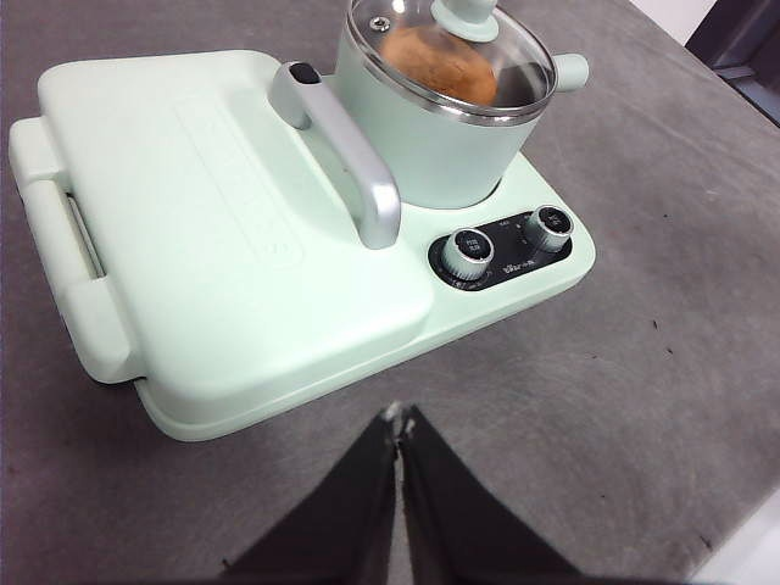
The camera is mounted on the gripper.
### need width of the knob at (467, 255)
32 mm

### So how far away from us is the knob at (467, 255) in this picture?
375 mm

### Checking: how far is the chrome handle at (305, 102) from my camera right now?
349 mm

